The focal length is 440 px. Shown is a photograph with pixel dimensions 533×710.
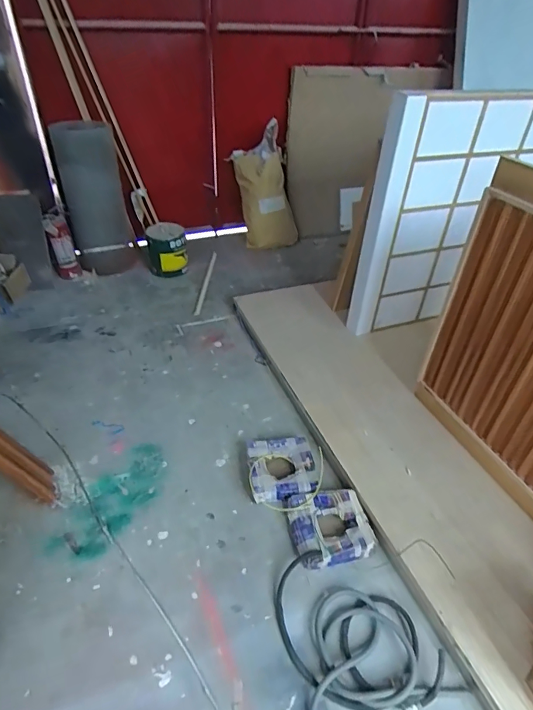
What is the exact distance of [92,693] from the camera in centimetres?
120.9

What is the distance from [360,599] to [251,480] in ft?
1.835

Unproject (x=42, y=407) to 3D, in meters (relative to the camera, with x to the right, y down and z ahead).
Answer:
(-1.030, 0.241, 2.018)

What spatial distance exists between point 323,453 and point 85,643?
1.027 meters

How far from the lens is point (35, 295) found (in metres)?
2.602

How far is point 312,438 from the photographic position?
1903 millimetres

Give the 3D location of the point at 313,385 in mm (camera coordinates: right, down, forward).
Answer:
(237, 151, 2204)

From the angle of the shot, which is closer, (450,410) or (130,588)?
(130,588)

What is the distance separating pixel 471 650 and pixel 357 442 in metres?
0.801

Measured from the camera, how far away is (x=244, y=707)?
3.933 ft

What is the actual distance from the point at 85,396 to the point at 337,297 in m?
1.445

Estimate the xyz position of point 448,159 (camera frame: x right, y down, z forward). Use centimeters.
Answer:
(84.5, -90.7, 203.2)

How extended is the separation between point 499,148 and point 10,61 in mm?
2174

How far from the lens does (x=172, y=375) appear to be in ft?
7.250

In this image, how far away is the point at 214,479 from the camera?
5.786 feet

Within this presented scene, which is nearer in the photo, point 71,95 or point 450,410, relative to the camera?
point 450,410

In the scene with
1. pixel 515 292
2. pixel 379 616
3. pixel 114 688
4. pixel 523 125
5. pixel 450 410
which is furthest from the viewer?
pixel 523 125

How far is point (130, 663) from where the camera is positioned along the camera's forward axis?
1271 mm

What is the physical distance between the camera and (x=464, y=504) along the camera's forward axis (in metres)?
1.614

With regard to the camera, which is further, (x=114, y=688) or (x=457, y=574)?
(x=457, y=574)

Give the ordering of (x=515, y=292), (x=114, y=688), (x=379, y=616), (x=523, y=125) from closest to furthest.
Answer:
1. (x=114, y=688)
2. (x=379, y=616)
3. (x=515, y=292)
4. (x=523, y=125)

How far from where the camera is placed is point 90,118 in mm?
2391

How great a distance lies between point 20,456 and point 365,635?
131.7 centimetres
